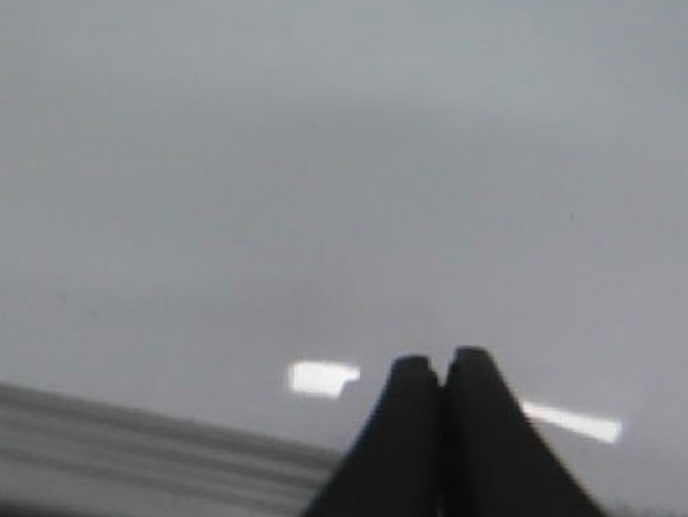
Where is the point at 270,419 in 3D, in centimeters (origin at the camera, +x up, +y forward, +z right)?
(-2.7, 16.3, -1.2)

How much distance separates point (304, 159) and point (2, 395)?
6.2 cm

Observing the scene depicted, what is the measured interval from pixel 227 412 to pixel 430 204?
0.163 ft

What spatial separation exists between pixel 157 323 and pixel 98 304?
11 mm

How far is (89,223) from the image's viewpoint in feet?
0.550

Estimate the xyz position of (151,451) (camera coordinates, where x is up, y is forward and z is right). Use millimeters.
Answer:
(-31, 158, -30)

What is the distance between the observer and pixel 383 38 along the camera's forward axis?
165 mm

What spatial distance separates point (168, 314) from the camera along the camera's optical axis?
0.550 feet

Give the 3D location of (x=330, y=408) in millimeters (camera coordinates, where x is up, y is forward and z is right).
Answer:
(-25, 163, -2)

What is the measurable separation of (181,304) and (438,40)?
0.065m

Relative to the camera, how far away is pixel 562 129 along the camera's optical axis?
0.164m

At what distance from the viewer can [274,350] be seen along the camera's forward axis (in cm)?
16.5

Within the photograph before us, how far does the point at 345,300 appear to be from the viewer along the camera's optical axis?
0.546ft

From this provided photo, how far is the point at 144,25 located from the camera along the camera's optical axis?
167 mm

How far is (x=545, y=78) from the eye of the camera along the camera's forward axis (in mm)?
164

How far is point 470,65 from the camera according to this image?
0.164 meters

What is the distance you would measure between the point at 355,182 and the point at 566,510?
0.311ft
